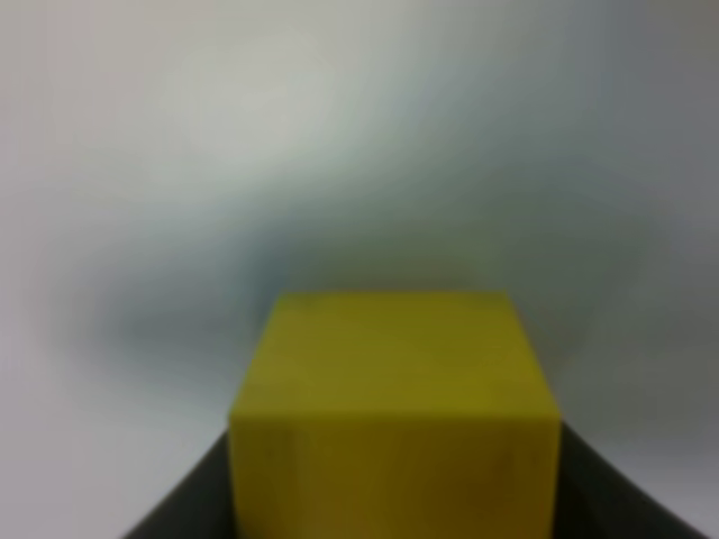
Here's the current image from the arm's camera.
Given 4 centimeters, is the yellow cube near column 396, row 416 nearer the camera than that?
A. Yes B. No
B.

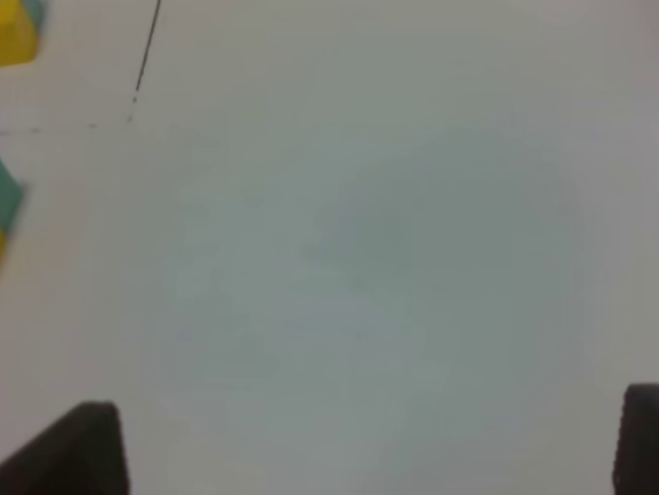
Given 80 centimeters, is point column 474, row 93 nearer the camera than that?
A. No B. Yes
B.

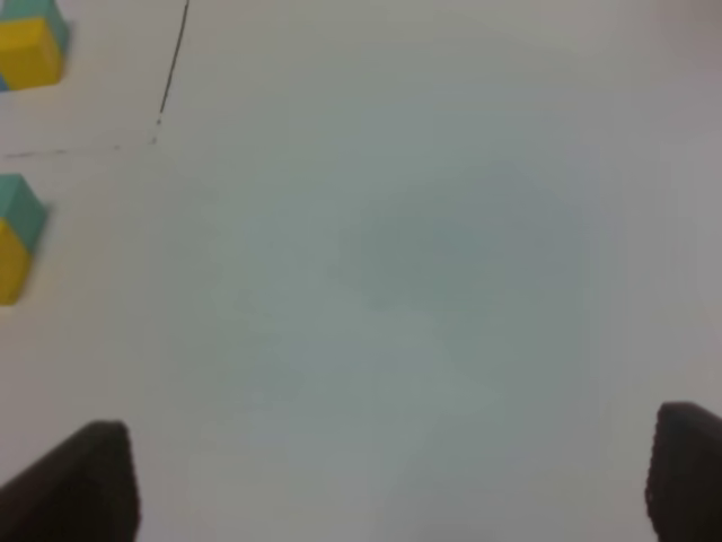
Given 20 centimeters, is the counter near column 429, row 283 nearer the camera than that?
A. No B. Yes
A.

